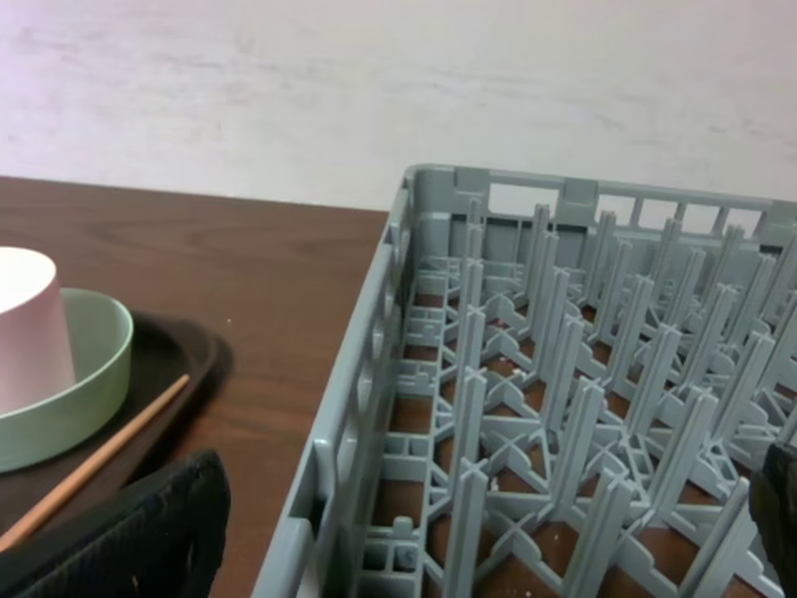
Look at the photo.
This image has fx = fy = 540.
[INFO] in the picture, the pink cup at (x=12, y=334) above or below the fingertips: above
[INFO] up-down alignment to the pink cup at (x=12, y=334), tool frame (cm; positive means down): 4.6
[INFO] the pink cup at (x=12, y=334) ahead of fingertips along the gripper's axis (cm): 14.2
